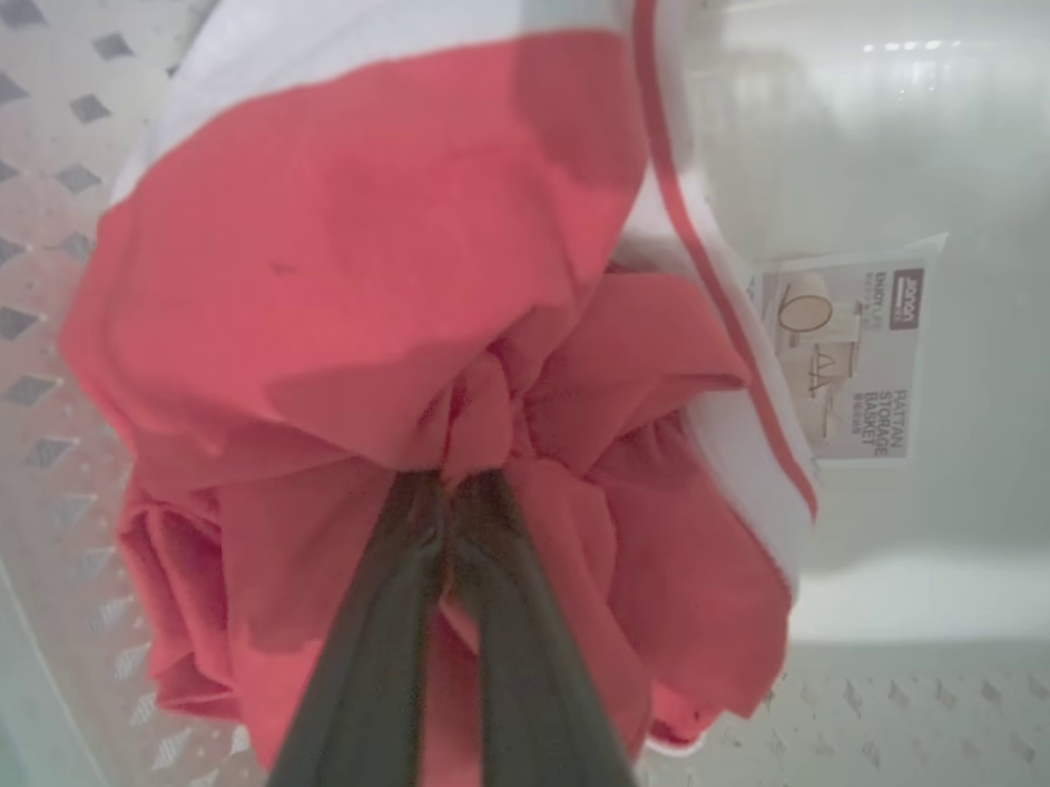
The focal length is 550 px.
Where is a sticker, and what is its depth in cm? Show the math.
Position in the image: (855, 355)
Edge pixels: (845, 254), (879, 461)
Size in pixels = √((879 - 845)² + (461 - 254)²) = 210 px
Real size ≈ 6.1 cm
Depth = focal length × real size / size in pixels = 550 × 6.1 / 210 = 16.0 cm
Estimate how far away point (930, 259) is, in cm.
14.2
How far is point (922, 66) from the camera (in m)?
0.11
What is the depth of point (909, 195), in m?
0.14
